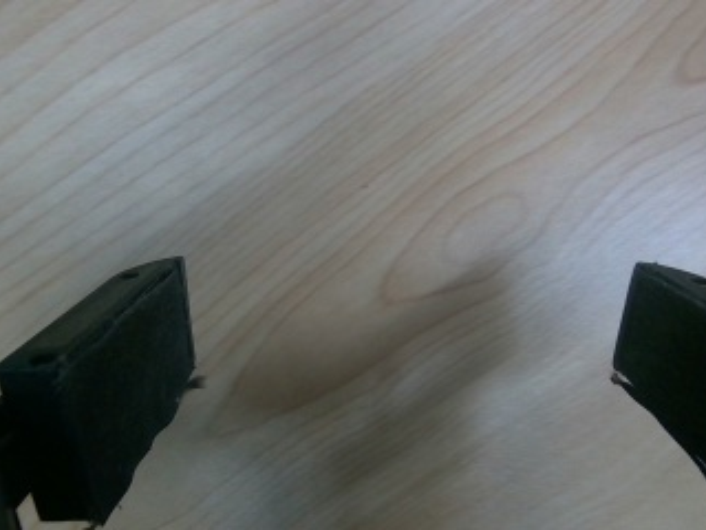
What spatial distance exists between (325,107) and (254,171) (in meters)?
0.03

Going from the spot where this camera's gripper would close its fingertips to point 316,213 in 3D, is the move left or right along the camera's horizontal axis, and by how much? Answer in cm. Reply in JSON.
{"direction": "left", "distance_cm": 2.1}

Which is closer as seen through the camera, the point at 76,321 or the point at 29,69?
the point at 76,321

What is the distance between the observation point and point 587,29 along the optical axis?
0.408 ft

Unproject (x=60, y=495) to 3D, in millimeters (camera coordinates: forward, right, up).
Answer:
(64, -39, -31)

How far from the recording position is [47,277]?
0.12 m

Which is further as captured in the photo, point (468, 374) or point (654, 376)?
point (468, 374)

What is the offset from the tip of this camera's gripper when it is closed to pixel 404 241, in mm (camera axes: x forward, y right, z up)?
(10, 2, 14)

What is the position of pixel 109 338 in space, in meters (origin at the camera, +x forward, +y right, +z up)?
(0.069, -0.035, -0.011)

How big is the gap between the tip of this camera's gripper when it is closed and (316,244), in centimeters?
2.6

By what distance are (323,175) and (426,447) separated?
7.5 centimetres

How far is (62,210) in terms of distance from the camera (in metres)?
0.12

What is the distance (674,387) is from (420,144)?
0.08m

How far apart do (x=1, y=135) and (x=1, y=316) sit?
0.153 feet

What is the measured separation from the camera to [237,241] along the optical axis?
124mm

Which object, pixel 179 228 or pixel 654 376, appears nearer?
pixel 654 376

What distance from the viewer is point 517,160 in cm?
12.4

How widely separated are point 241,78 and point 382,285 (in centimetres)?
6.5

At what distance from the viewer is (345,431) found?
12.3 centimetres

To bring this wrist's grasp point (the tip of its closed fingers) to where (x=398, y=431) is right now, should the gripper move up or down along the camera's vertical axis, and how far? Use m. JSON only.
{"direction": "down", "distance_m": 0.035}

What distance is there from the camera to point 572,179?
124 millimetres

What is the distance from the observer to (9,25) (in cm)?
12.5

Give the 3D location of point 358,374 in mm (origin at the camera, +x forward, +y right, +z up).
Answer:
(123, 2, -28)

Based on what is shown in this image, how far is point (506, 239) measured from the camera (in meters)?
0.12

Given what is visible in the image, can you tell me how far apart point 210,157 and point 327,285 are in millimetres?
45
